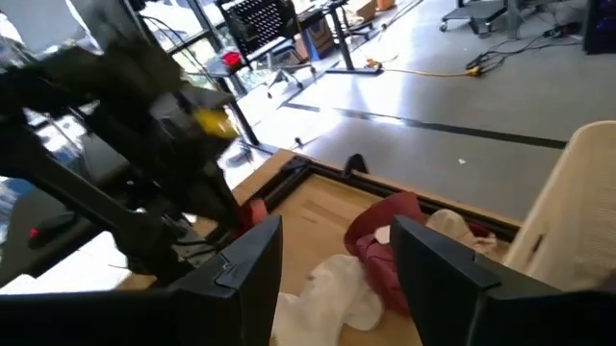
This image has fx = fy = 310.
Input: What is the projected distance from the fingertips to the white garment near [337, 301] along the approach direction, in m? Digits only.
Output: 0.26
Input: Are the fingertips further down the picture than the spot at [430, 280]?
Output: no
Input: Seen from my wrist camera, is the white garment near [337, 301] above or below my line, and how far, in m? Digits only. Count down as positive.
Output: 0.27
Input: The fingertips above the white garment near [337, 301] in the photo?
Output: yes
